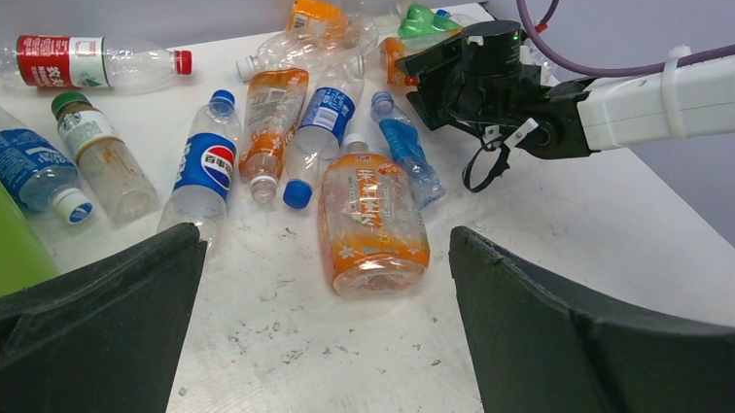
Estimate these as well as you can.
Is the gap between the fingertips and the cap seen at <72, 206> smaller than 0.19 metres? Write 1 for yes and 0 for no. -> 0
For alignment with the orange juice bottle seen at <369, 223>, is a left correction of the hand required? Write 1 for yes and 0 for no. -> 0
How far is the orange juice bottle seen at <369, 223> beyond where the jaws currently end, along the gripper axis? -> I'd say 0.160 metres.
